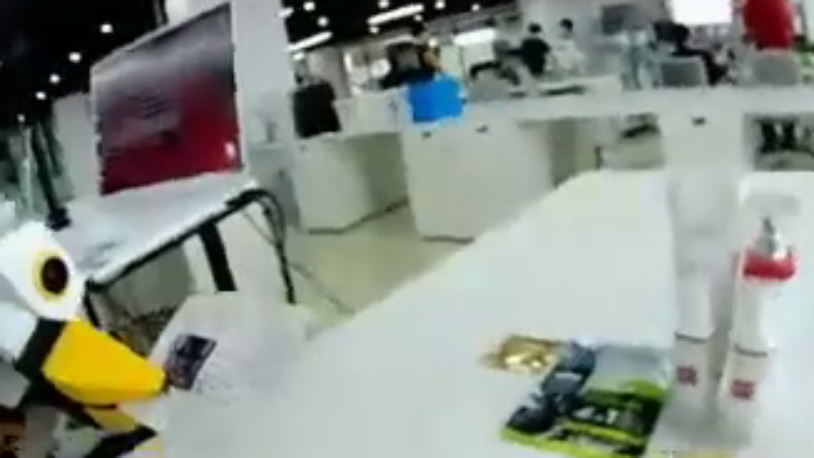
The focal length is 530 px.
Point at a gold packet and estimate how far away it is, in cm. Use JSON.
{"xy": [521, 352], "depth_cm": 51.8}
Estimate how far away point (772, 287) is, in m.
0.28
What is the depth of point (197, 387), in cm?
15.8
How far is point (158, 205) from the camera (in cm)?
60.4
